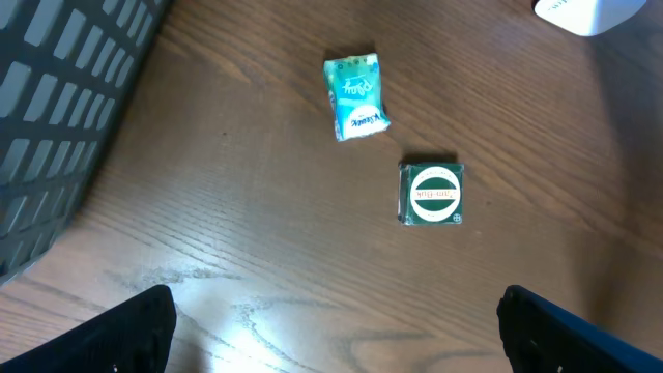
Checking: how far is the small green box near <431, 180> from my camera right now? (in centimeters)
It's about 34.2 centimeters away.
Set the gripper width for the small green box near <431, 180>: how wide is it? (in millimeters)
About 67 millimeters.
